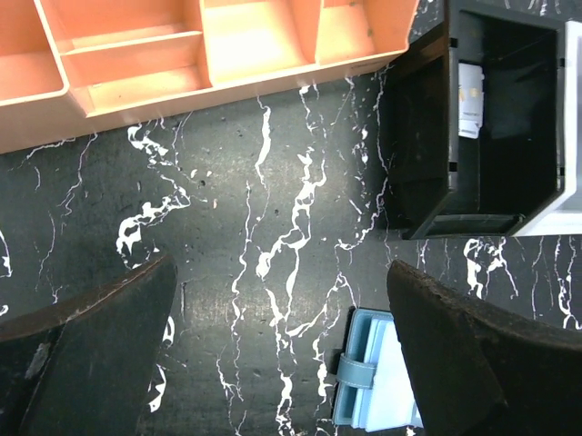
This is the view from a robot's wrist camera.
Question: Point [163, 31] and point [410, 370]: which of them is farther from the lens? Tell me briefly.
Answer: Given point [163, 31] and point [410, 370], the farther one from the lens is point [163, 31].

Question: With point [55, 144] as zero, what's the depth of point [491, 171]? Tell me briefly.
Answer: The additional distance from the camera to point [491, 171], beyond point [55, 144], is 9.9 cm.

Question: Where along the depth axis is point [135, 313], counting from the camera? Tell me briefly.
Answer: The range from the camera to point [135, 313] is 11.0 cm.

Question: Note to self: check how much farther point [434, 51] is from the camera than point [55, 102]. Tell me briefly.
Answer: How much farther point [434, 51] is than point [55, 102] from the camera: 8.6 cm.

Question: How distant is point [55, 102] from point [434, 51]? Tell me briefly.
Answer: In the real scene, point [434, 51] and point [55, 102] are separated by 25.2 cm, point to point.

